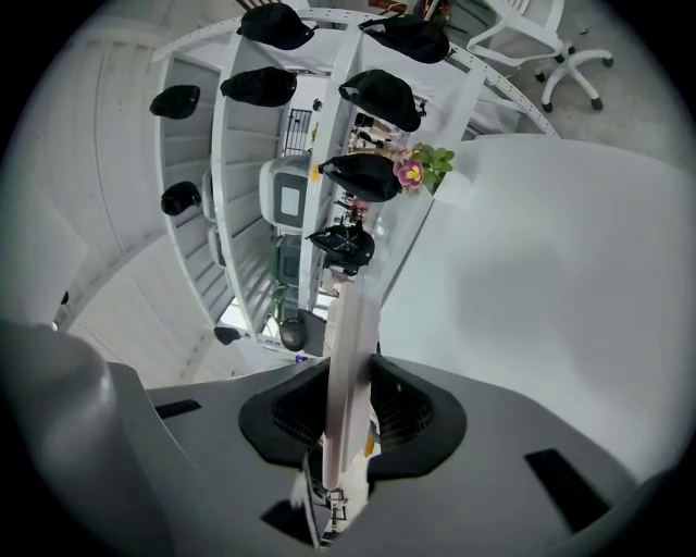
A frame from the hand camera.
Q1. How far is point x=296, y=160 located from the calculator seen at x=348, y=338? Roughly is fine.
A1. approximately 0.74 m

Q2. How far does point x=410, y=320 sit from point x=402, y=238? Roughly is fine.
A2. approximately 0.37 m

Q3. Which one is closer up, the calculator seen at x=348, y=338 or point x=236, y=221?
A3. the calculator seen at x=348, y=338

